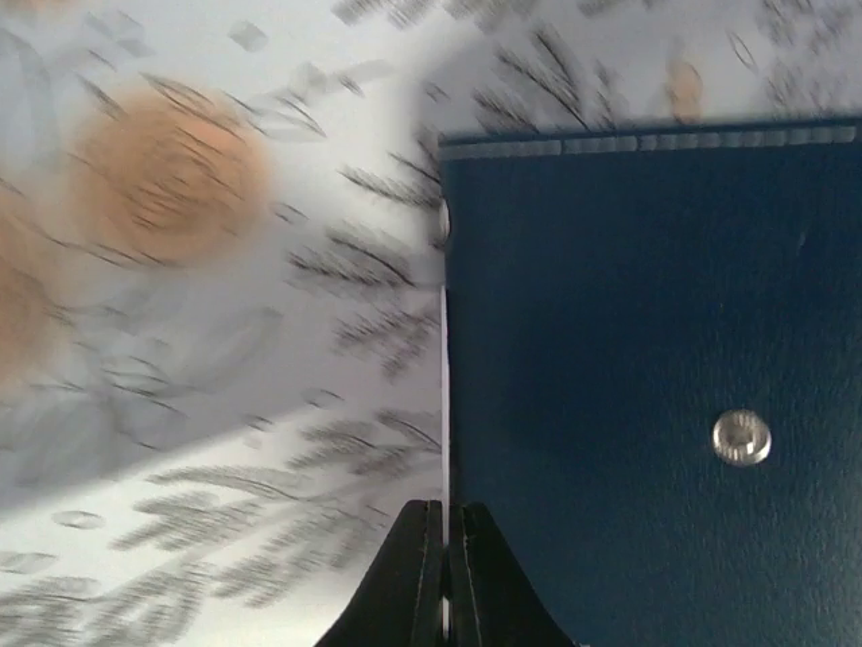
**Considering only horizontal position, should the card holder @ x=701, y=268 be moved right or left to be centred in the frame?**
left

**In this gripper camera view, is the round metal snap stud @ x=741, y=434 narrow enough to fit between fingers that open to 3 cm? Yes or no?**
yes

**Picture the camera frozen in place: which way must the round metal snap stud @ x=741, y=434 move to reach the horizontal centre of the image?**
left

**To reach the card holder @ x=701, y=268, which vertical direction in the picture must the round metal snap stud @ x=741, y=434 travel?**
up

